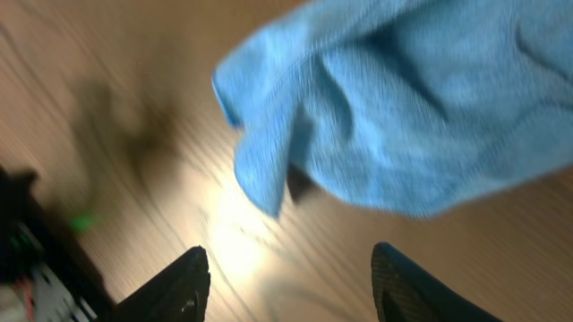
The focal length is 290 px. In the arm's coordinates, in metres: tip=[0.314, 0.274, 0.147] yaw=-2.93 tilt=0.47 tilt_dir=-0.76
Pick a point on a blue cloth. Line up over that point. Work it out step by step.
Blue cloth: pixel (374, 83)
Where the gripper would land: (333, 198)
Gap right in the picture: about 0.029 m
Gap up in the picture: about 0.083 m
Picture right, in the arm's axes = (cos(yaw), sin(yaw)) = (cos(-2.93), sin(-2.93)) = (-0.978, -0.210)
Picture up, in the arm's axes = (-sin(yaw), cos(yaw)) = (0.210, -0.978)
Move = gap right * picture right + gap up * picture up = 0.029 * (-0.978, -0.210) + 0.083 * (0.210, -0.978) = (-0.011, -0.087) m
Goal = tip + move = (0.314, 0.274) + (-0.011, -0.087) = (0.303, 0.187) m
Length of the move = sqrt((-0.011)^2 + (-0.087)^2) = 0.088 m
Lined up before moving (within 0.02 m)? 0.088 >= 0.02, so no
